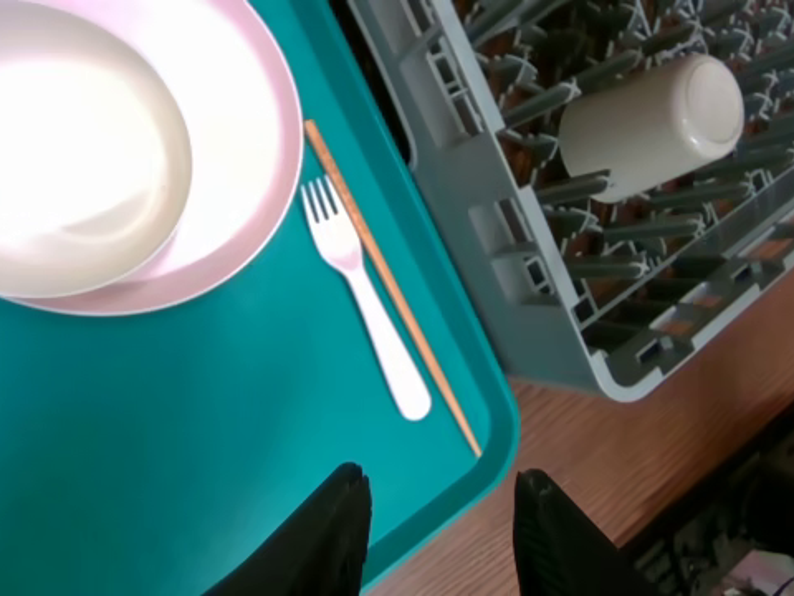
Suppose a fan blew on the bowl at x=53, y=146 from the side that faces away from the centre of the picture. Which way would it get pushed, right or left?
right

Pushing it toward the image centre, which direction does the bowl at x=53, y=146 go: right or left?
right

